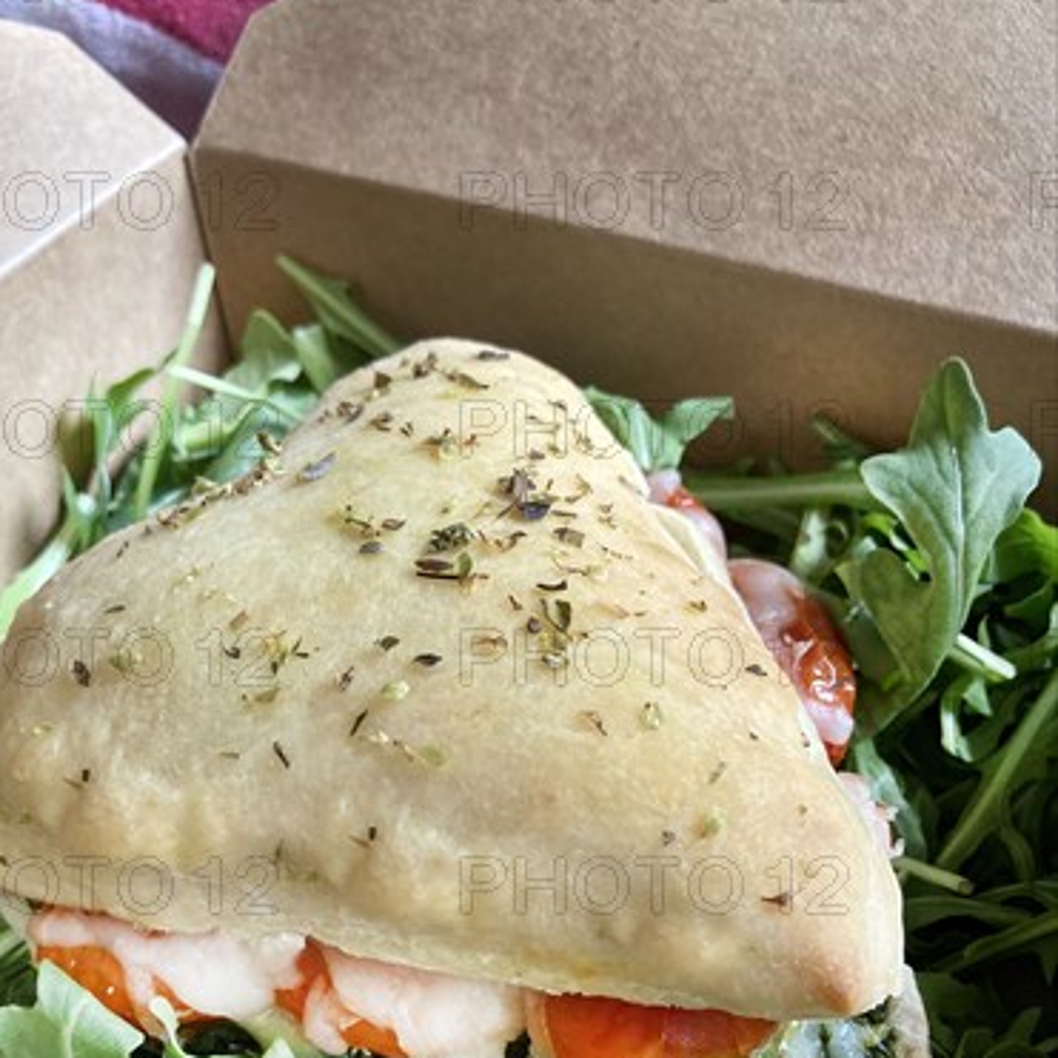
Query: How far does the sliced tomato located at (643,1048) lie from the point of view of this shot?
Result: 13.6 inches
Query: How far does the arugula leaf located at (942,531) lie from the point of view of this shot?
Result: 15.2 inches
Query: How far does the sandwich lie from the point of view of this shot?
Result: 13.1 inches
